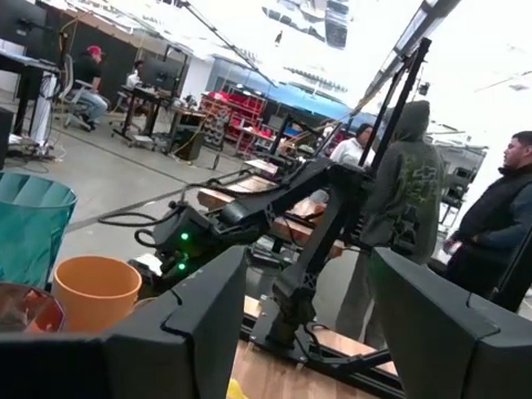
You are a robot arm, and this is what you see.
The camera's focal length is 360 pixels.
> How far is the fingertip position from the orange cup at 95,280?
0.340 m
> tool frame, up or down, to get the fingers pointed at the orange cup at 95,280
down
